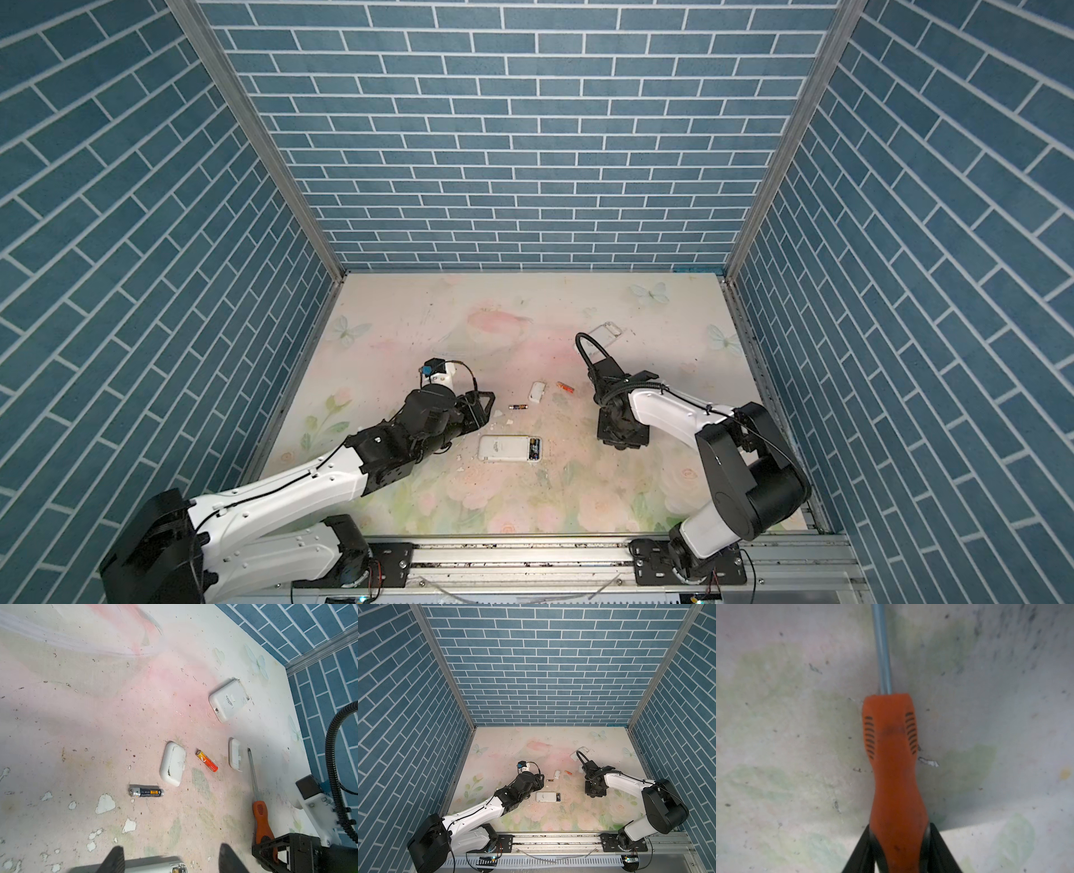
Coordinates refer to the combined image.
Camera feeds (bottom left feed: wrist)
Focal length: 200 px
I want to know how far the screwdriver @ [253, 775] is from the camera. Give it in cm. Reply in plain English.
Seen from the camera, the screwdriver @ [253, 775] lies at a depth of 40.2 centimeters.
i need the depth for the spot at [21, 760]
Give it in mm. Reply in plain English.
The camera is separated from the spot at [21, 760] by 167 millimeters.
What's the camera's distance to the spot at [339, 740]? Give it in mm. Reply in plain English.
The spot at [339, 740] has a depth from the camera of 635 millimeters.
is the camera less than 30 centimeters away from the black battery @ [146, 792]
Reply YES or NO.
YES.
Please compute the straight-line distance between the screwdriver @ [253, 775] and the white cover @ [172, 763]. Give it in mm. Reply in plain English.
The actual distance between the screwdriver @ [253, 775] and the white cover @ [172, 763] is close to 215 millimeters.
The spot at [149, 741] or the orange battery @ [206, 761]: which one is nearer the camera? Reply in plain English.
Of the spot at [149, 741] and the orange battery @ [206, 761], the camera is closer to the spot at [149, 741].
